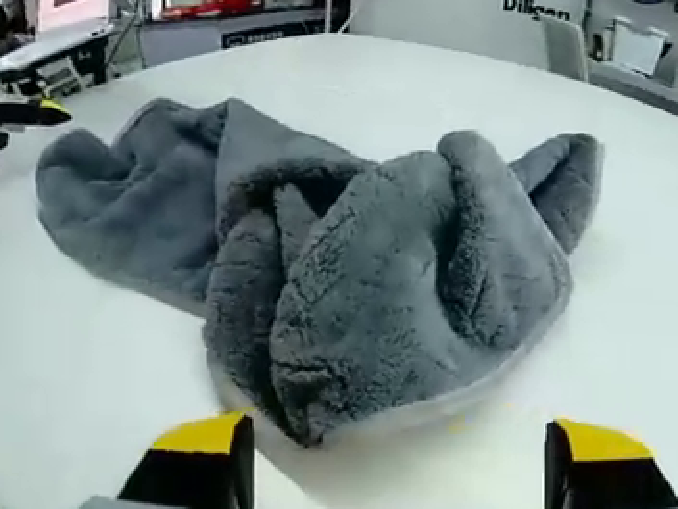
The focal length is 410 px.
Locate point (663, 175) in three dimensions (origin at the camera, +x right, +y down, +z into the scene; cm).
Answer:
(41.0, -9.6, 38.3)

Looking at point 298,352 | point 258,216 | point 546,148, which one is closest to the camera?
point 298,352

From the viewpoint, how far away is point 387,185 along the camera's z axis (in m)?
0.179

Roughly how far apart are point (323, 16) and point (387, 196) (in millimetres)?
2731

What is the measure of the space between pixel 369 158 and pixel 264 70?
47.1 centimetres

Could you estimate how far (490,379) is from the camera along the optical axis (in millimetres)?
171

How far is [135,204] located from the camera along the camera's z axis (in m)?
0.287

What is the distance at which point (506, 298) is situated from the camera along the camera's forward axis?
0.186m

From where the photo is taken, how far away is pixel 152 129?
1.289 feet

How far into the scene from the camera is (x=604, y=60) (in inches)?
62.59

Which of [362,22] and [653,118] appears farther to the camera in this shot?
[362,22]

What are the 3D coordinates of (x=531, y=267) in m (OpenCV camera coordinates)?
(0.101, 0.008, 0.195)

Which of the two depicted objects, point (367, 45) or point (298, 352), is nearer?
point (298, 352)

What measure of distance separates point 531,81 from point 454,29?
1.975 metres

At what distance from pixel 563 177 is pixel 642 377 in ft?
0.487

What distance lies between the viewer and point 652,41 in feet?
4.410

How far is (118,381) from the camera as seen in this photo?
7.17 inches
